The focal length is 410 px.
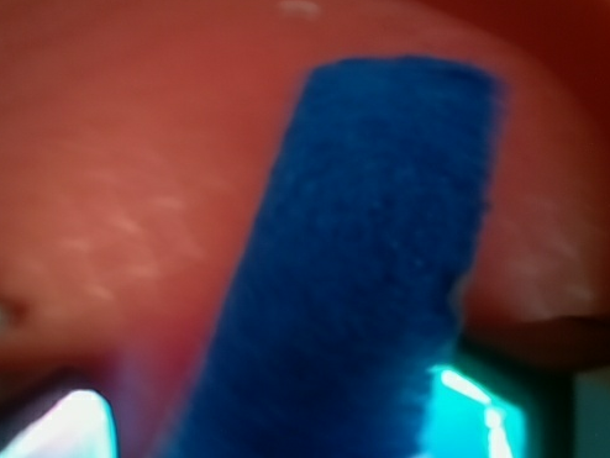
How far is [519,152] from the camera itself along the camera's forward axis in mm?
79

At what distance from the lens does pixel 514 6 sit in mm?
72

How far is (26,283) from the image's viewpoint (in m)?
0.066

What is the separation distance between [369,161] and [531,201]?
35mm

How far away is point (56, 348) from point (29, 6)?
6.1 centimetres

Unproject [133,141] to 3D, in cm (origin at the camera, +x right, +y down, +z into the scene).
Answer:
(-3.0, -1.6, 7.0)

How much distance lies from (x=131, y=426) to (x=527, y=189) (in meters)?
0.083

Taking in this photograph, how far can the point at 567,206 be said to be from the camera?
81 mm

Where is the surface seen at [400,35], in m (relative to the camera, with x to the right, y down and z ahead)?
(0.017, -0.034, 0.074)

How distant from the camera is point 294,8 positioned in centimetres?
7.2

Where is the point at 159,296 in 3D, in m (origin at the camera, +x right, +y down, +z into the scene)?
(-0.026, 0.012, 0.070)

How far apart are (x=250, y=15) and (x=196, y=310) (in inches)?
2.06

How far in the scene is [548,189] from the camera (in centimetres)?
8.0

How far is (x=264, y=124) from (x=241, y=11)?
0.020m

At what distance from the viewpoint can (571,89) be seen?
7.7 centimetres

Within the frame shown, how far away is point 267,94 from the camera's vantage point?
2.86 inches

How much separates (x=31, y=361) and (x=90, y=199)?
31 millimetres

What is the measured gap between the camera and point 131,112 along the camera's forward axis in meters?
0.070
